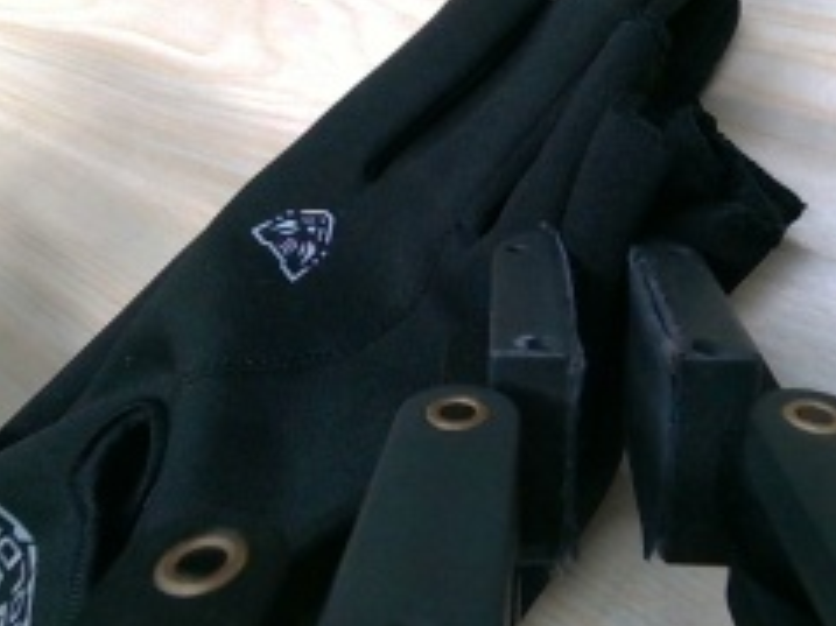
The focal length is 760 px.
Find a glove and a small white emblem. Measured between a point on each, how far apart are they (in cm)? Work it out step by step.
Glove: pixel (197, 438), depth ≈ 12.2 cm
Small white emblem: pixel (295, 236), depth ≈ 13.9 cm
Difference in the image plane ≈ 3.4 cm
Depth difference = 13.9 - 12.2 = 1.7 cm
Total distance = √(difference in the image plane² + depth difference²) = √(3.4² + 1.7²) = 3.8 cm
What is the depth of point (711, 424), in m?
0.073
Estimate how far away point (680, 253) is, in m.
0.097
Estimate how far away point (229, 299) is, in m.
0.133
